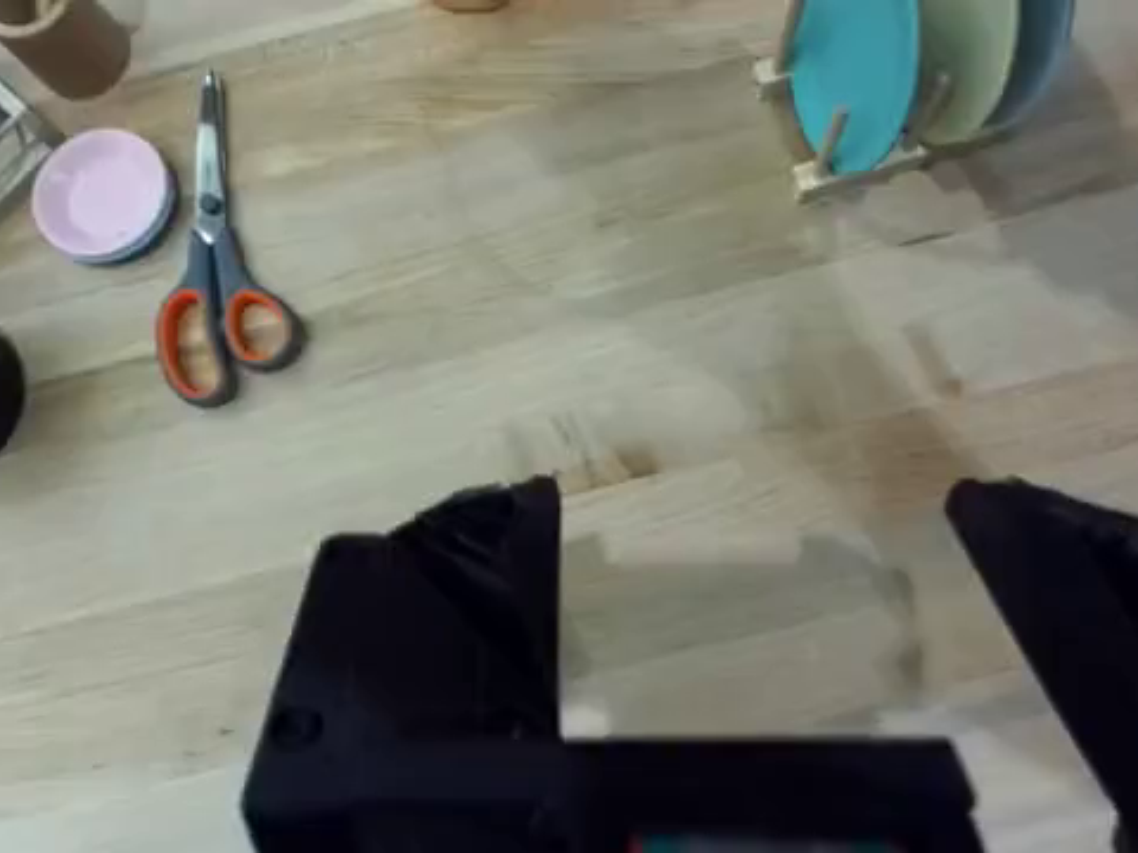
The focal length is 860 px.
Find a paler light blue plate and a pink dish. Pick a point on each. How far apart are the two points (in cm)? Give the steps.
Paler light blue plate: pixel (854, 72), depth ≈ 42.7 cm
Pink dish: pixel (100, 197), depth ≈ 50.4 cm
Offset in the image plane ≈ 41.6 cm
Depth offset = 50.4 − 42.7 = 7.7 cm
Total distance = √(offset in the image plane² + depth offset²) = √(41.6² + 7.7²) = 42.3 cm
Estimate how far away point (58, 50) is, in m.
0.50
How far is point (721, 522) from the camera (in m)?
0.45
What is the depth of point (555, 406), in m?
0.47
